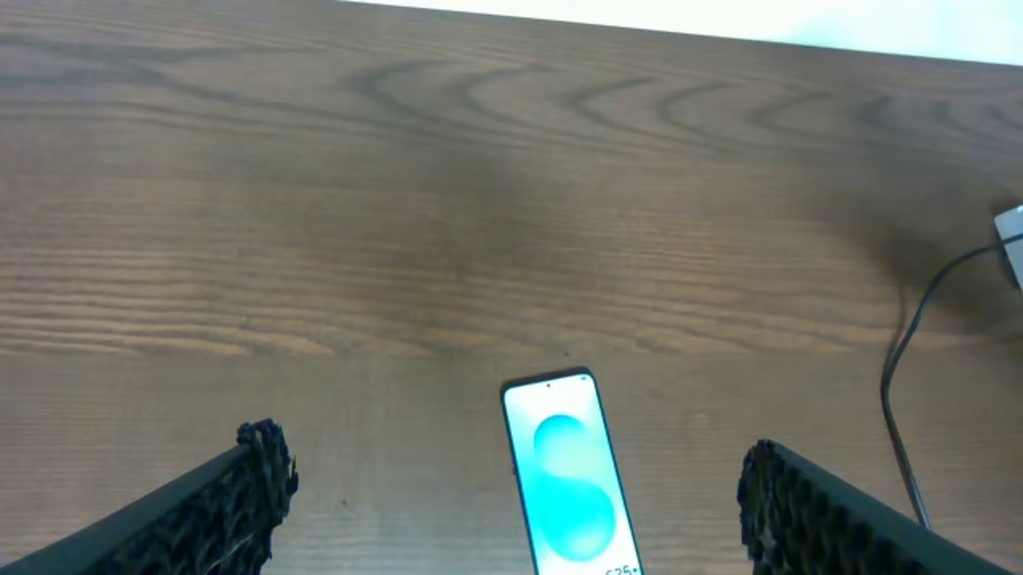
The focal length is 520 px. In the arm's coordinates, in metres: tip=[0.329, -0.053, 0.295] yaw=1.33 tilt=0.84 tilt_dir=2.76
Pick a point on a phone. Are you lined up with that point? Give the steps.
Phone: at (563, 454)
Where the gripper would land if it went straight down: (446, 485)
Error right in the image ~ 0.084 m
Error up in the image ~ 0.022 m
Image right, in the arm's axes = (cos(yaw), sin(yaw)) = (cos(1.33), sin(1.33)) = (0.238, 0.971)
Image up, in the arm's axes = (-sin(yaw), cos(yaw)) = (-0.971, 0.238)
Move = error right * image right + error up * image up = 0.084 * (0.238, 0.971) + 0.022 * (-0.971, 0.238) = (-0.001, 0.087) m
Goal = tip + move = (0.329, -0.053) + (-0.001, 0.087) = (0.328, 0.034) m
Length of the move = sqrt((-0.001)**2 + 0.087**2) = 0.087 m
Lined up (within 0.02 m)? 0.087 >= 0.02, so no
